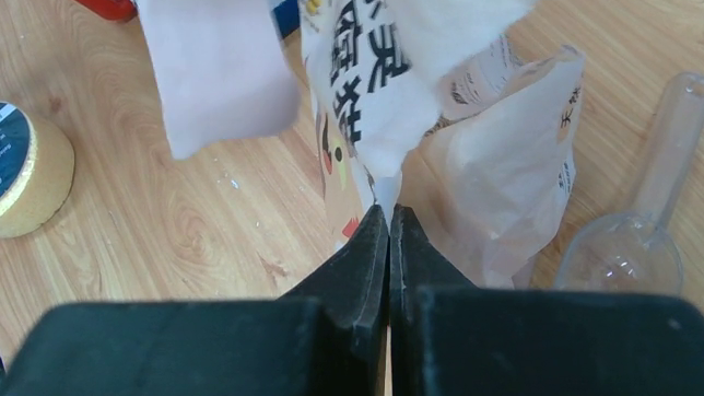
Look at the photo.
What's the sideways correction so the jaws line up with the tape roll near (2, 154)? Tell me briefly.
28.8 centimeters left, more or less.
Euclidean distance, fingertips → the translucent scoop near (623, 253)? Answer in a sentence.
I'd put it at 19.1 centimeters.
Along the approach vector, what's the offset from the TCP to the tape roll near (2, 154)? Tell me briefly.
14.7 centimeters in the pointing direction.
